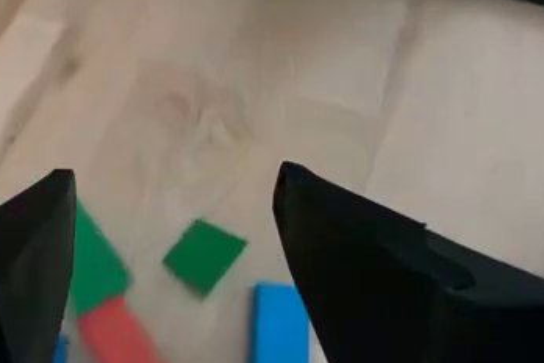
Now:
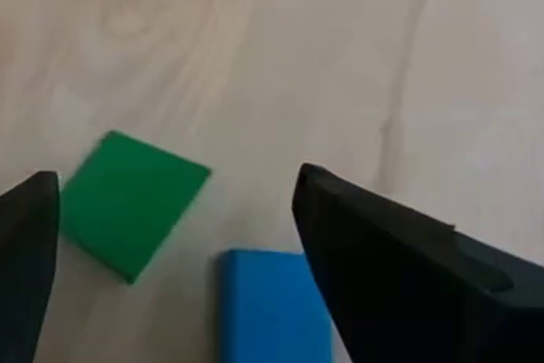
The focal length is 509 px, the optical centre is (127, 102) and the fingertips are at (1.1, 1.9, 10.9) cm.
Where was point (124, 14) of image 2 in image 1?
[204, 154]
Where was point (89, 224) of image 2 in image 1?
[184, 268]
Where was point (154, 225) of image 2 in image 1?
[216, 269]
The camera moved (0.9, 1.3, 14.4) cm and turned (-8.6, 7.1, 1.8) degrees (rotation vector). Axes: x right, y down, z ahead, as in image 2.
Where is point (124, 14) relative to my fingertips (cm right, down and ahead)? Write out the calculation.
Match in image 1: (204, 154)
Lens distortion: small
Without the rotation = (204, 154) rotated by (8.6, -7.1, -1.8) degrees = (140, 76)
Disparity in y = 76 - 14 = 62 px
Pixels from centre = 76 - 102 = -26 px
Depth = (focal length × move down - pixels from centre × move ahead) / disparity = (509 × 1.3 - (-26) × 14.4) / 62 = (661.7 - (-374.4)) / 62 = 1036.1 / 62 = 16.7 cm
Right of the camera = (x - centre x) × depth / focal length = (124 - 127) × 16.7 / 509 = -0.1 cm
Down from the camera = (y - centre y) × depth / focal length = (14 - 102) × 16.7 / 509 = -2.9 cm
Offset = (right, down, depth) - fingertips = (-0.1, -2.9, 16.7) - (1.1, 1.9, 10.9) = (-1.2, -4.8, 5.8) cm
Would closing now pinch that exact spot? no
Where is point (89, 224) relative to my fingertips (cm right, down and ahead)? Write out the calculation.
Match in image 1: (184, 268)
Lens distortion: small
Without the rotation = (184, 268) rotated by (8.6, -7.1, -1.8) degrees = (123, 185)
Disparity in y = 185 - 224 = -39 px
Pixels from centre = 185 - 102 = 83 px
Depth = (focal length × move down - pixels from centre × move ahead) / disparity = (509 × 1.3 - 83 × 14.4) / (-39) = (661.7 - 1195.2) / (-39) = -533.5 / (-39) = 13.7 cm
Right of the camera = (x - centre x) × depth / focal length = (89 - 127) × 13.7 / 509 = -1.0 cm
Down from the camera = (y - centre y) × depth / focal length = (224 - 102) × 13.7 / 509 = 3.3 cm
Offset = (right, down, depth) - fingertips = (-1.0, 3.3, 13.7) - (1.1, 1.9, 10.9) = (-2.1, 1.4, 2.8) cm
Would closing now pinch that exact spot? no
